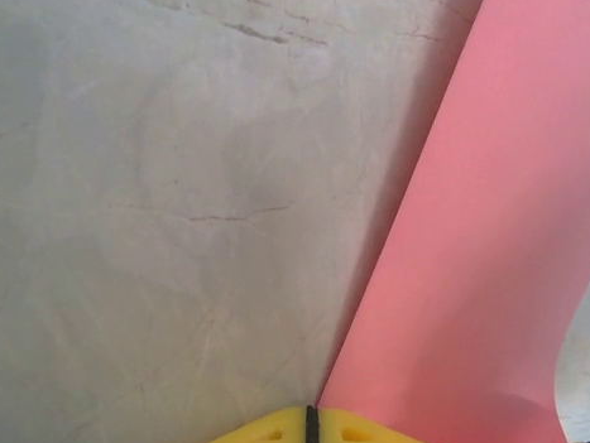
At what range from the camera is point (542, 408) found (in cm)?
15.0

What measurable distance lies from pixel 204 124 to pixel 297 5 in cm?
2.4

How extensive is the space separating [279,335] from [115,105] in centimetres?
4.5

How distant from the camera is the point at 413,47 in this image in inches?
3.62

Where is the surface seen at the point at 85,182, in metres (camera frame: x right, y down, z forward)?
(-0.026, -0.005, 0.063)

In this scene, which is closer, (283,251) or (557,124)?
(283,251)

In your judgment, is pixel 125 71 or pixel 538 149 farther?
pixel 538 149

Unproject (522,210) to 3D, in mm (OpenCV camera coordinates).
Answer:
(56, -3, 121)

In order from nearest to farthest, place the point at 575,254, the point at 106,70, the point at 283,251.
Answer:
the point at 106,70, the point at 283,251, the point at 575,254

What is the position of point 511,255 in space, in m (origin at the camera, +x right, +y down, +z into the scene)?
(0.054, 0.009, 0.123)

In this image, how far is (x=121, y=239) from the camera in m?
0.066

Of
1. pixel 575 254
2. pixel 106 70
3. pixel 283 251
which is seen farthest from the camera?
pixel 575 254

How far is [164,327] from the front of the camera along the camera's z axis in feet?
0.237

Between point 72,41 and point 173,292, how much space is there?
0.114 ft

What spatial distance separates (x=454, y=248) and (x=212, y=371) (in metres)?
0.060

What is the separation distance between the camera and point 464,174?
4.16 inches

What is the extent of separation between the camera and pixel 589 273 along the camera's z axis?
0.507ft

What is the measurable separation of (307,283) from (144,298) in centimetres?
2.9

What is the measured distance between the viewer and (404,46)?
0.091 m

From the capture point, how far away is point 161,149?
0.068 metres

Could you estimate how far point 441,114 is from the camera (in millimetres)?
99

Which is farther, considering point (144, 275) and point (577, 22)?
point (577, 22)
